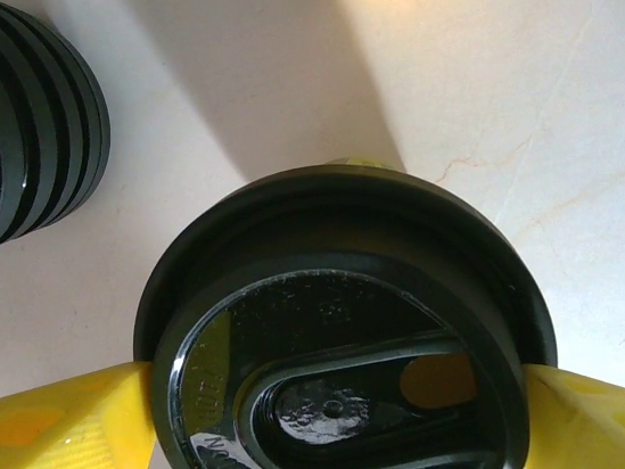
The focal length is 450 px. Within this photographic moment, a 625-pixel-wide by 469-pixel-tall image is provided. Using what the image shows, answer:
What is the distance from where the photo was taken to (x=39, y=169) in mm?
149

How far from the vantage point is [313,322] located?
8.5cm

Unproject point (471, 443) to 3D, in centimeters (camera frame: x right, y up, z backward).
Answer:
(3.1, -4.0, -8.5)

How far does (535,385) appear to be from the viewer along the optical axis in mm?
84

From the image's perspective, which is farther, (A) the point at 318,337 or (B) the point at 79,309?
(B) the point at 79,309

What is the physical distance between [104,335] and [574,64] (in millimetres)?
247

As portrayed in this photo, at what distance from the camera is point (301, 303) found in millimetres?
83

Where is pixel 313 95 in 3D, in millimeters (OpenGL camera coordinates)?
(1, 57, -182)

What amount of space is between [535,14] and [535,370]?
5.51 inches

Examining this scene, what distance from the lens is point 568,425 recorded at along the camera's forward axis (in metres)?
0.073

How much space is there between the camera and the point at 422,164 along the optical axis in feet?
0.607

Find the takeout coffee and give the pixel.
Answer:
(339, 340)

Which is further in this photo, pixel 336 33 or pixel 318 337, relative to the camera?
pixel 336 33

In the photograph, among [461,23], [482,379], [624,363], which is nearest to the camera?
[482,379]

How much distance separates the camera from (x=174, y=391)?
0.089 meters

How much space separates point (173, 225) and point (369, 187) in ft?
0.479

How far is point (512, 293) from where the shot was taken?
0.288 ft

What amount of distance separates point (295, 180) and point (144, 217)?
146mm
